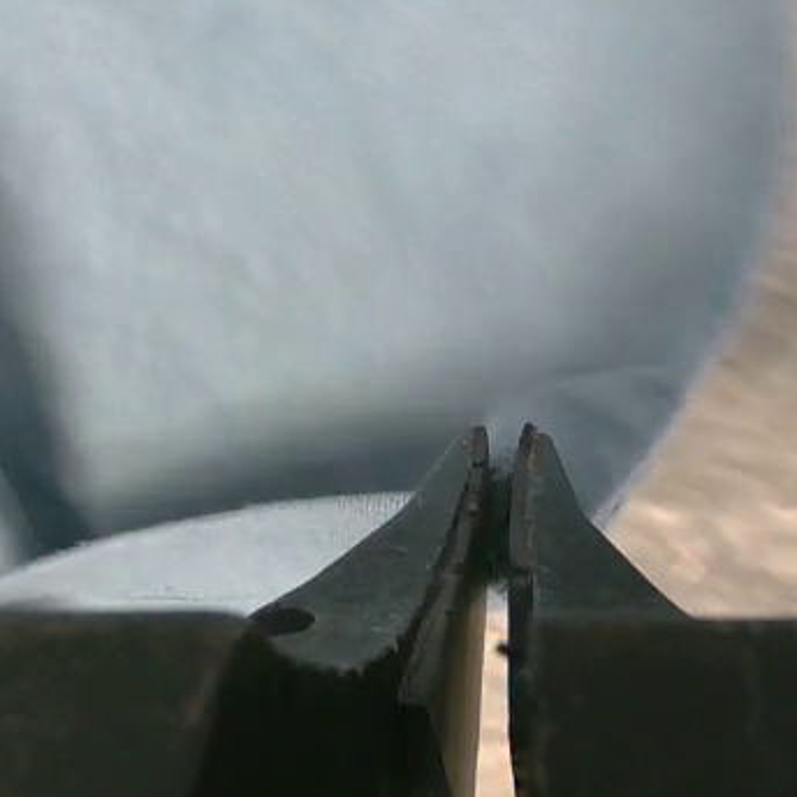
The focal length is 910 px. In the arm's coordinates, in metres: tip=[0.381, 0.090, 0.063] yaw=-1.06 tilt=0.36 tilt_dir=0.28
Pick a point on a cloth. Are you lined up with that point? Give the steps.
Cloth: at (253, 140)
Spot straight below the gripper: (491, 274)
Offset right in the image ≈ -0.048 m
Offset up in the image ≈ 0.033 m
Image right, in the arm's axes = (cos(yaw), sin(yaw)) = (cos(-1.06), sin(-1.06)) = (0.489, -0.872)
Image up, in the arm's axes = (-sin(yaw), cos(yaw)) = (0.872, 0.489)
Move = offset right · image right + offset up · image up = -0.048 · (0.489, -0.872) + 0.033 · (0.872, 0.489) = (0.005, 0.058) m
Goal = tip + move = (0.381, 0.090) + (0.005, 0.058) = (0.386, 0.148) m
Distance to move = √(0.005² + 0.058²) = 0.058 m
Lined up (within 0.02 m)? 0.058 ≥ 0.02, so no
